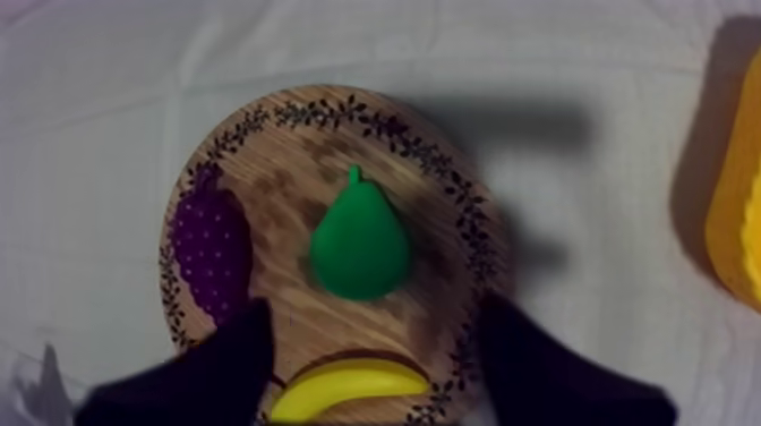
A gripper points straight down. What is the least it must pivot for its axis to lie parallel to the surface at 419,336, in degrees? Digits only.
83
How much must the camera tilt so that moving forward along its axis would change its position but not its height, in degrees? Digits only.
74
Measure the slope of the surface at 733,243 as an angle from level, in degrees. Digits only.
77
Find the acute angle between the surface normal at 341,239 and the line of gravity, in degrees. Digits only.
16
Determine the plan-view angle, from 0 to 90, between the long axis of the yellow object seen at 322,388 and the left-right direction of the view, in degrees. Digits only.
20
